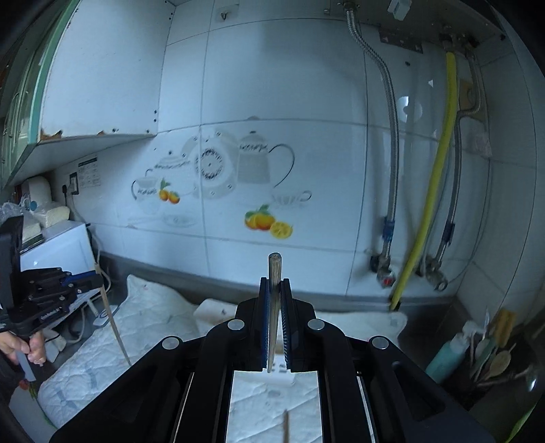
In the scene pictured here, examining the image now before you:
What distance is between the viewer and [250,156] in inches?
15.08

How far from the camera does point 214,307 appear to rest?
37.3 cm

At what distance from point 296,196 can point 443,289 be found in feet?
1.160

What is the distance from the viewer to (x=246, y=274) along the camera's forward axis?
0.475m

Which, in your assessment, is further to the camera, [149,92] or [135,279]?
[135,279]

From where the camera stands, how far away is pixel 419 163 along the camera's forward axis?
1.030ft

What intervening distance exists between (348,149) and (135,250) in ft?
2.045

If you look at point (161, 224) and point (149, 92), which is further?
point (161, 224)

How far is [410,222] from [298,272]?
0.856 feet

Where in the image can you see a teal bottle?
(449, 354)

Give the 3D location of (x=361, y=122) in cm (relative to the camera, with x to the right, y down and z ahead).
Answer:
(16.2, -19.8, 31.8)

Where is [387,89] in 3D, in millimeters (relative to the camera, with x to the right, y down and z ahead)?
(184, -228, 240)

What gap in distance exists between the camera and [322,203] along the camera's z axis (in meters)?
0.386

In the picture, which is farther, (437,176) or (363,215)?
(363,215)

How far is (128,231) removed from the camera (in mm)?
520

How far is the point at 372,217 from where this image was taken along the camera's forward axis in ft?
1.220

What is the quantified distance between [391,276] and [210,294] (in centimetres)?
40.9

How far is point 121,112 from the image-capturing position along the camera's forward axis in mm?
280
